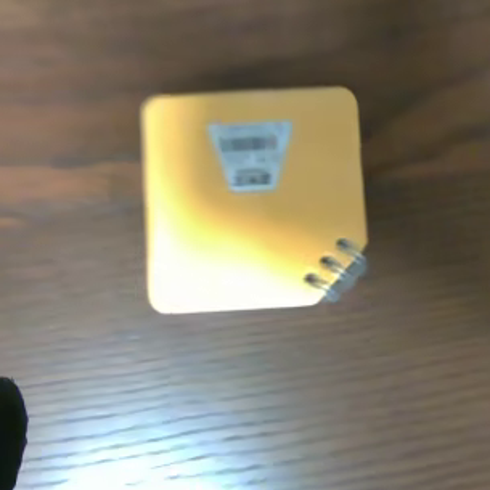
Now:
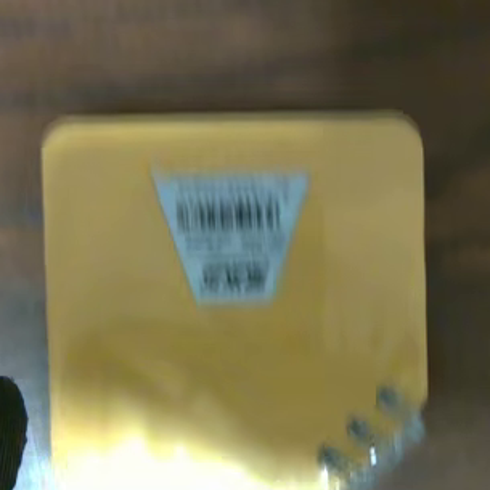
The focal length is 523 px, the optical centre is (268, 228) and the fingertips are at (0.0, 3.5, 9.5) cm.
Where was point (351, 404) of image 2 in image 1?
[321, 246]
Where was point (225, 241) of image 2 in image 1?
[246, 158]
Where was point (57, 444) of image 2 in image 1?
[154, 273]
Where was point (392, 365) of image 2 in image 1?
[345, 225]
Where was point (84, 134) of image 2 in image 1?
[168, 102]
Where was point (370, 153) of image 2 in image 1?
[326, 108]
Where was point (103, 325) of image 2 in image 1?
[181, 204]
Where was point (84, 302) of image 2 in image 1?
[168, 193]
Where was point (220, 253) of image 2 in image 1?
[244, 164]
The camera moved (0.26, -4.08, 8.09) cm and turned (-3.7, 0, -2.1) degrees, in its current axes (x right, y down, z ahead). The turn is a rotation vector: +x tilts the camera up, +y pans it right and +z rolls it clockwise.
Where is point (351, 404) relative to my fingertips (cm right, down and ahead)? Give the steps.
In image 1: (321, 246)
Lens distortion: small
Corrected for the turn = (321, 246) rotated by (3.7, 0, 2.1) degrees = (321, 214)
Parallax in y = 214 - 404 = -190 px
Pixels from centre = 214 - 228 = -14 px
Depth = (focal length × move down - pixels from centre × move ahead) / parallax = (523 × (-4.08) - (-14) × 8.09) / (-190) = (-2133.84 - (-113.26)) / (-190) = -2020.58 / (-190) = 10.6 cm
Right of the camera = (x - centre x) × depth / focal length = (351 - 268) × 10.6 / 523 = 1.7 cm
Down from the camera = (y - centre y) × depth / focal length = (404 - 228) × 10.6 / 523 = 3.6 cm
From the fingertips = (right, down, depth) - fingertips = (1.7, 3.6, 10.6) - (0.0, 3.5, 9.5) = (1.7, 0.1, 1.1) cm
Is that point where the fingertips would close? maybe
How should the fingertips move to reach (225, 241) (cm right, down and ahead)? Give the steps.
In image 1: (246, 158)
Lens distortion: small
Corrected for the turn = (246, 158) rotated by (3.7, 0, 2.1) degrees = (249, 123)
Parallax in y = 123 - 241 = -118 px
Pixels from centre = 123 - 228 = -105 px
Depth = (focal length × move down - pixels from centre × move ahead) / parallax = (523 × (-4.08) - (-105) × 8.09) / (-118) = (-2133.84 - (-849.45)) / (-118) = -1284.39 / (-118) = 10.9 cm
Right of the camera = (x - centre x) × depth / focal length = (225 - 268) × 10.9 / 523 = -0.9 cm
Down from the camera = (y - centre y) × depth / focal length = (241 - 228) × 10.9 / 523 = 0.3 cm
From the fingertips = (right, down, depth) - fingertips = (-0.9, 0.3, 10.9) - (0.0, 3.5, 9.5) = (-0.9, -3.2, 1.4) cm
Is that point where the fingertips would close? no
